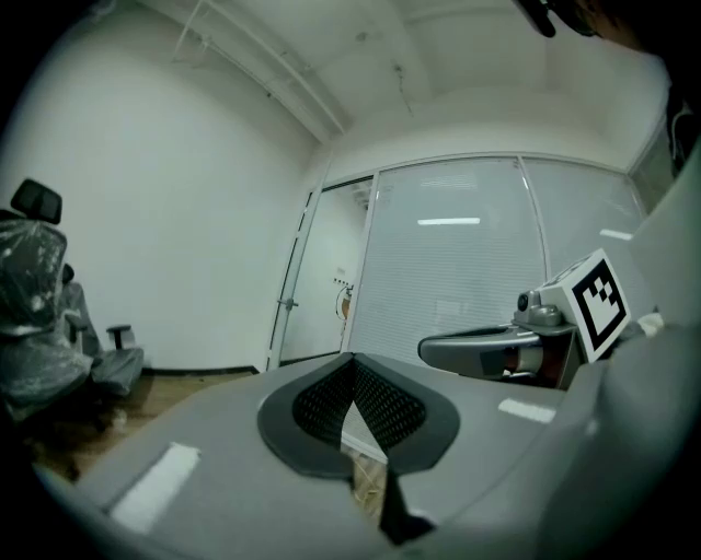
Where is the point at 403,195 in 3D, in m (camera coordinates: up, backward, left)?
(0.650, -1.183, -0.410)

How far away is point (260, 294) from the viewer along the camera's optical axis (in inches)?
62.88

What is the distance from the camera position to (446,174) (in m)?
1.042

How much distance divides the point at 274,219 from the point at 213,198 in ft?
2.208

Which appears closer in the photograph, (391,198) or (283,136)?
(391,198)

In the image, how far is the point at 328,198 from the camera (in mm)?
1717

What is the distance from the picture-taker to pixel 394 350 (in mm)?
971

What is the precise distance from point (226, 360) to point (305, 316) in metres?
0.913

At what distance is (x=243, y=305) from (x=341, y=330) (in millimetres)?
1004

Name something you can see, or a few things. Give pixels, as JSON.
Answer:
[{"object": "glass door", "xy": [330, 275]}]

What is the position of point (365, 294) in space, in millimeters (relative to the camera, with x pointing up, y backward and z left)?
(-119, -1156, -99)

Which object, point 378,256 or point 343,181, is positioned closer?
point 378,256

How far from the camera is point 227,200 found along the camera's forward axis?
4.064ft

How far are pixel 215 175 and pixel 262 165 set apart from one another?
0.547 m

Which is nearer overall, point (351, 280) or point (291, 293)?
point (291, 293)

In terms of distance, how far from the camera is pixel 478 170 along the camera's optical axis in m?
0.921

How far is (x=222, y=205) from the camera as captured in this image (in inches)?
47.69

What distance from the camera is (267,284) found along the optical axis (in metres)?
1.671
